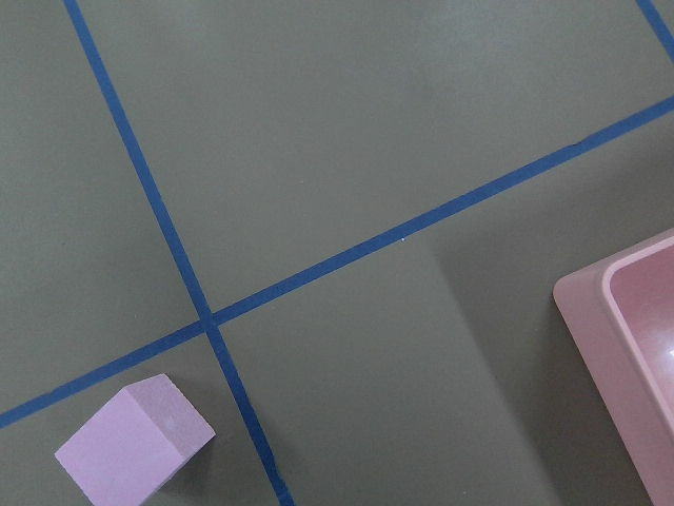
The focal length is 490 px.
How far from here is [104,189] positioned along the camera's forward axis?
0.381 meters

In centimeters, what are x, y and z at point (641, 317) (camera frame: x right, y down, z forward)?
(21.5, 4.4, 34.4)

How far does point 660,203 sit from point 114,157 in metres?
0.411

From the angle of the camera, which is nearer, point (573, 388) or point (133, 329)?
point (573, 388)

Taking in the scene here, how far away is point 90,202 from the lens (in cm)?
38.1

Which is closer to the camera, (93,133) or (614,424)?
(614,424)

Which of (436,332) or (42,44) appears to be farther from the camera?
(42,44)

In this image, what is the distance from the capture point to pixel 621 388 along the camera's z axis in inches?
11.47

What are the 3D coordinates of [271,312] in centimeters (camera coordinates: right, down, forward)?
(-4.9, 4.3, 36.6)

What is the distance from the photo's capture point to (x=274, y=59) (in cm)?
37.9

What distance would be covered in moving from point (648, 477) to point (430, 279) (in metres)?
0.192

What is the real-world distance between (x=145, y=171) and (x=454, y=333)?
10.42 inches

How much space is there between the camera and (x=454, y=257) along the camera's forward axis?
1.179 ft

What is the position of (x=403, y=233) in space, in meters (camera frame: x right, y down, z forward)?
(0.050, -0.016, 0.363)

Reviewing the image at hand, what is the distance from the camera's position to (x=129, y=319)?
1.222 feet

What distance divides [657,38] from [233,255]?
1.168 feet

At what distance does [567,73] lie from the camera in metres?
0.364

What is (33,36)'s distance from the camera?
39.4 cm

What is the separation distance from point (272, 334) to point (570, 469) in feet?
0.763

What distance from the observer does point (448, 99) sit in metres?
0.368

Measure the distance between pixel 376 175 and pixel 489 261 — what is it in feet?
0.343
